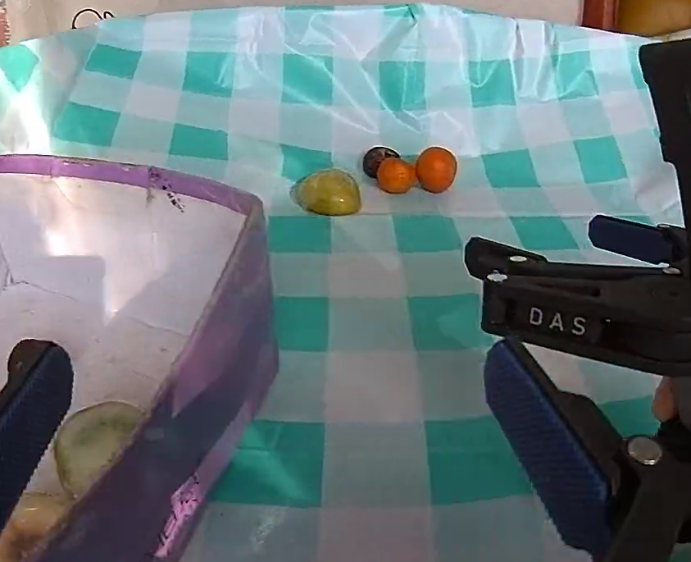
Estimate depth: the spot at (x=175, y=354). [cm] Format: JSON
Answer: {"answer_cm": 31.7}
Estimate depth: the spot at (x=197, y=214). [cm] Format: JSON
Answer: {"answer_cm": 28.0}
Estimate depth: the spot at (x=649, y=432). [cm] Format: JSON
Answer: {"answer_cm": 26.8}
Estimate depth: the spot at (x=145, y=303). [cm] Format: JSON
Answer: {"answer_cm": 33.3}
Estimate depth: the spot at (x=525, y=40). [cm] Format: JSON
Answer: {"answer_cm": 52.6}
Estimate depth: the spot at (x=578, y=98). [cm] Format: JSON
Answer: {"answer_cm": 53.6}
